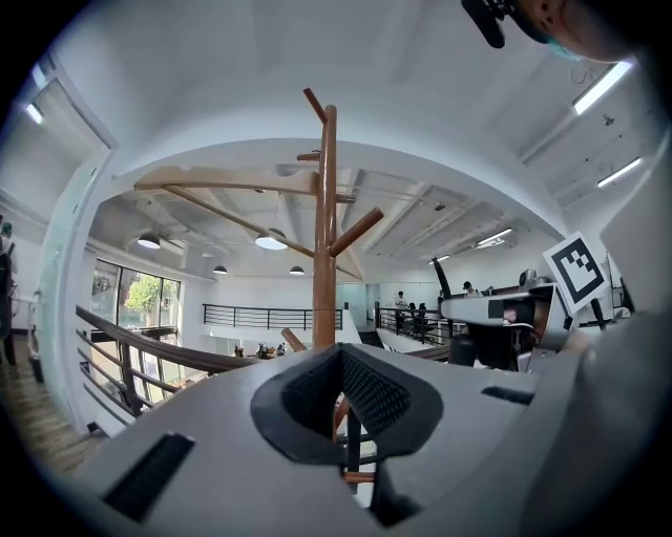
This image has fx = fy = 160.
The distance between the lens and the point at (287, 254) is 5.8 meters.
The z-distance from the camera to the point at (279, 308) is 5.8 meters.
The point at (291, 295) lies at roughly 6.0 meters from the camera.
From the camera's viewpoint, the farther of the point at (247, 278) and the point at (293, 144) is the point at (247, 278).
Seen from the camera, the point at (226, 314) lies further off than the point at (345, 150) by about 4.6 meters.
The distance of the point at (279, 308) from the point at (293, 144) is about 5.8 meters.
